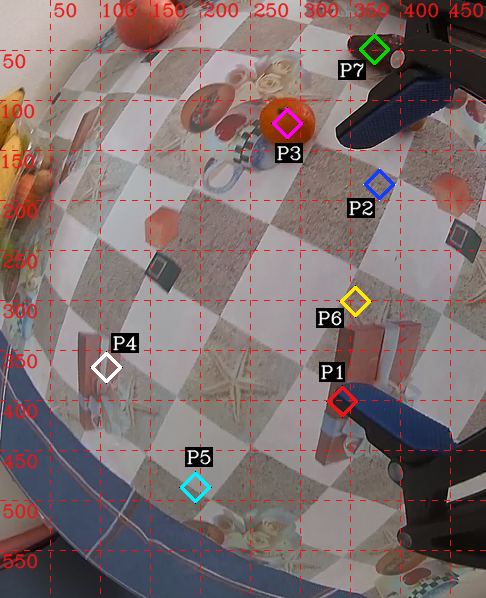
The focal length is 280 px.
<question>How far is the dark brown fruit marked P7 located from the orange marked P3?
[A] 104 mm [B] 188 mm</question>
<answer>A</answer>
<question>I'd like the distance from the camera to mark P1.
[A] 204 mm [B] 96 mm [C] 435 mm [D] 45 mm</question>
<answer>B</answer>
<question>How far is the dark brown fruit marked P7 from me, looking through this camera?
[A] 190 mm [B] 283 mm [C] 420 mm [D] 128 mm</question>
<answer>D</answer>
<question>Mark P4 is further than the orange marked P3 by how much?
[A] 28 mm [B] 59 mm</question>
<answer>B</answer>
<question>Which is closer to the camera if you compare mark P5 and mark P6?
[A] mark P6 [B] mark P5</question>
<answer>A</answer>
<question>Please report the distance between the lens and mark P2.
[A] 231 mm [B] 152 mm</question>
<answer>B</answer>
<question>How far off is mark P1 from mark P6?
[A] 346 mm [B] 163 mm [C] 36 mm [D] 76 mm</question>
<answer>D</answer>
